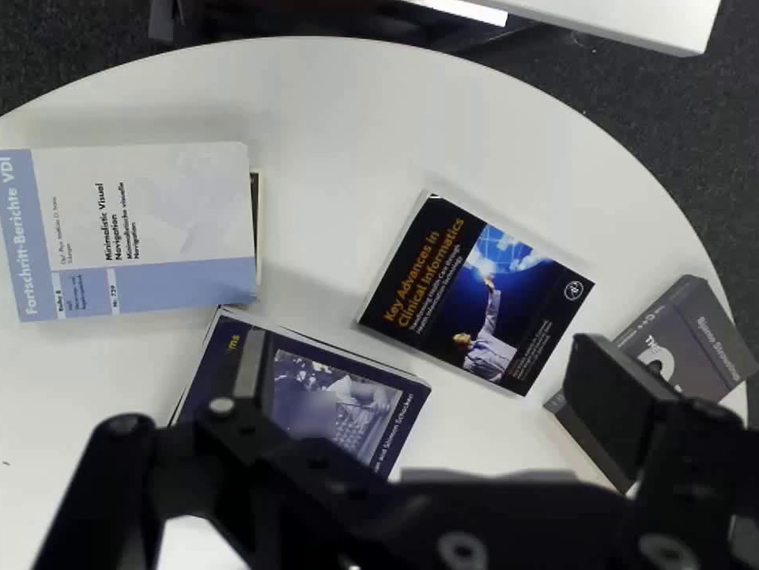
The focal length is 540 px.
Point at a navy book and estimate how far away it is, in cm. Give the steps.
Location: (339, 396)
Edges: (200, 363), (405, 440)
Span in the image = sqrt((405 - 200)^2 + (440 - 363)^2) = 219 px
Physical span: about 22.6 cm
Distance from the camera = focal length * physical span / span in the image = 540 * 22.6 / 219 = 55.7 cm
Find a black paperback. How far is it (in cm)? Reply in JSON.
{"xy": [477, 298], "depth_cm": 58.4}
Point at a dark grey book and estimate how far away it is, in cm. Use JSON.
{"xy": [705, 340], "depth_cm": 63.8}
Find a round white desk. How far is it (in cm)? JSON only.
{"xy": [326, 88], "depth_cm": 50.8}
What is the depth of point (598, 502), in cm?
8.2
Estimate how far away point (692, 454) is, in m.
0.10
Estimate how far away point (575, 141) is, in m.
0.57
